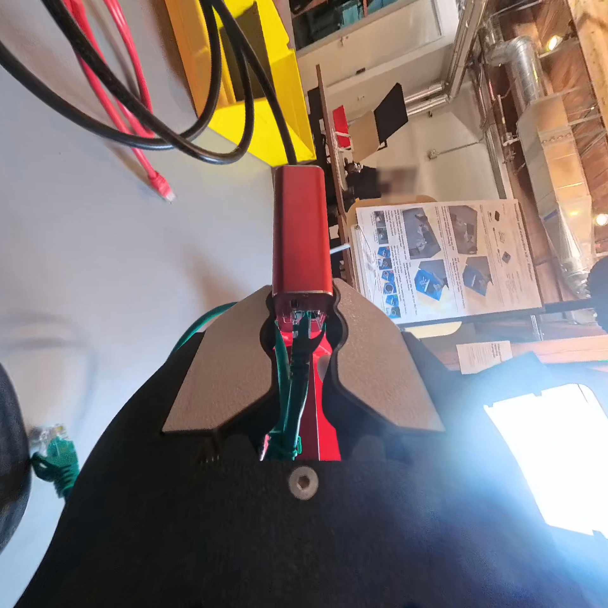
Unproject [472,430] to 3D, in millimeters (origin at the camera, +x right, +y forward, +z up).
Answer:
(41, 62, -31)

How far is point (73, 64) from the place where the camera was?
198mm

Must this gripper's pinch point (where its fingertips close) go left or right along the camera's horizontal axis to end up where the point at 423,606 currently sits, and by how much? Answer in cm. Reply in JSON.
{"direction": "right", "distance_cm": 1.8}

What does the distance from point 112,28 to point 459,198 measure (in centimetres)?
517.6

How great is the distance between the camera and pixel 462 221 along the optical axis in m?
0.621

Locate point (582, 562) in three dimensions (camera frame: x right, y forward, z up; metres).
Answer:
(0.407, 0.372, -0.377)

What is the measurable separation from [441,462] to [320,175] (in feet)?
0.363

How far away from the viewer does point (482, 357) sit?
2397 mm

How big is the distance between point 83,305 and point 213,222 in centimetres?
19.9

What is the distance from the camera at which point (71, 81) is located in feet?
0.641

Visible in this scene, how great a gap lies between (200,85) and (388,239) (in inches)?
17.58

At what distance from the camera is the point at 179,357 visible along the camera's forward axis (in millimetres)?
83

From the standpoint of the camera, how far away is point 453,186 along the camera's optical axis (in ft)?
14.269

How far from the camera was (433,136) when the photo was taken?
4499 mm

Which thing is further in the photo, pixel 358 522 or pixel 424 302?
pixel 424 302

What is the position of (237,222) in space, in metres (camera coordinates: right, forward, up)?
(-0.104, 0.398, 0.127)

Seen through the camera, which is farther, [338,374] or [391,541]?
[338,374]

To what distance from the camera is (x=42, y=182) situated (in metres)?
0.168

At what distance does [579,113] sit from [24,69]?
460.9 centimetres

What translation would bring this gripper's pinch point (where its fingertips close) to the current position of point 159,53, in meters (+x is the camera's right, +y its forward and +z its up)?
(-0.166, 0.150, 0.281)

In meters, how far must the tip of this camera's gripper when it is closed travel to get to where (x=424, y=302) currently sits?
0.518

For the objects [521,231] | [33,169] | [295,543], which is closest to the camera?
[295,543]

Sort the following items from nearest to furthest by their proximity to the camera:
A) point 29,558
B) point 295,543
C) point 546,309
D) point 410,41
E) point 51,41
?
point 295,543, point 29,558, point 51,41, point 546,309, point 410,41

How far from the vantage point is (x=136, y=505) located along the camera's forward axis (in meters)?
0.049

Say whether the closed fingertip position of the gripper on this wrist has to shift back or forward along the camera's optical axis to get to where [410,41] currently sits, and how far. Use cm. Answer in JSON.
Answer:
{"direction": "forward", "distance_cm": 409.3}

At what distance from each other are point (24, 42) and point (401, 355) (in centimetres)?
30.3
